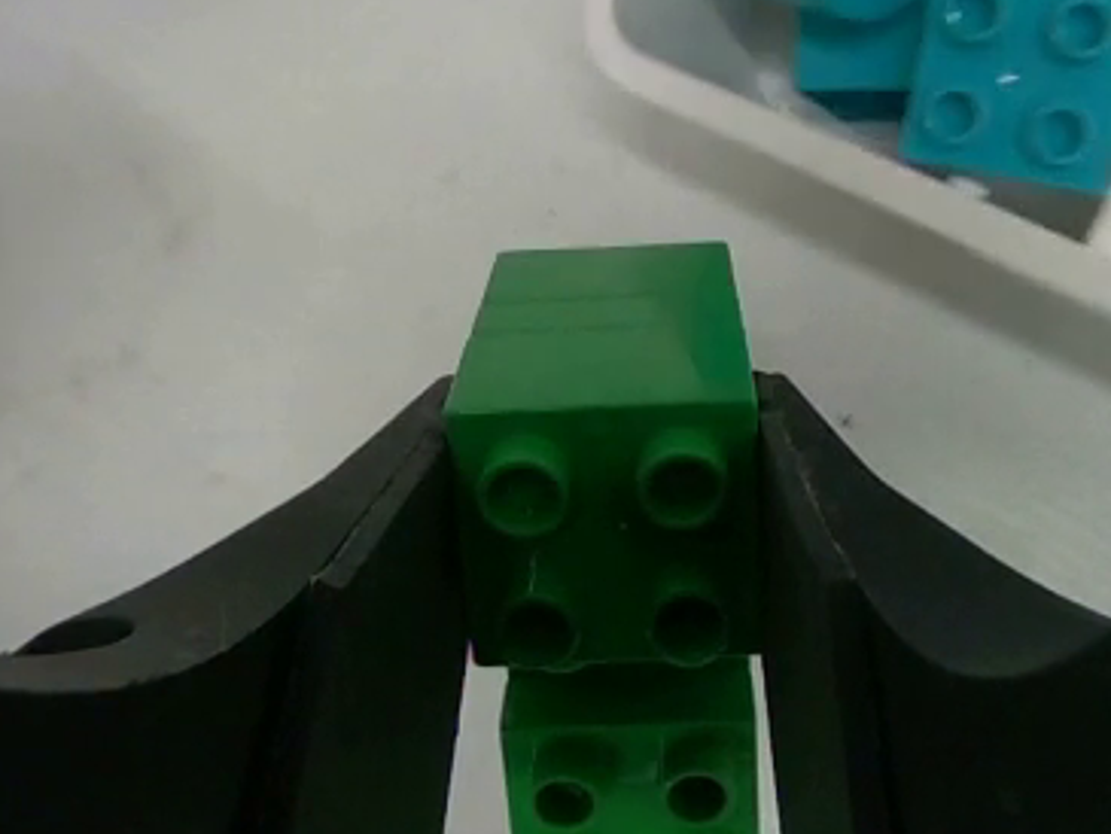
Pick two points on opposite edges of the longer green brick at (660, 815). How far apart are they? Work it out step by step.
True size ≈ 2.9 cm
Endpoints: (508, 820), (755, 812)
Size in the image = √((755 - 508)² + (820 - 812)²) = 247 px
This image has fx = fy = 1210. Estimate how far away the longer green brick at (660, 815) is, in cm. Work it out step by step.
Distance from the camera = focal length · true size / size in the image = 1210 · 2.9 / 247 = 14.2 cm
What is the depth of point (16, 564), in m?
0.320
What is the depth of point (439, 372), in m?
0.277
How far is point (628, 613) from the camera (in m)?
0.125
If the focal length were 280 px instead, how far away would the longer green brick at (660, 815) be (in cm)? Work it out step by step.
Distance from the camera = focal length · true size / size in the image = 280 · 2.9 / 247 = 3.3 cm
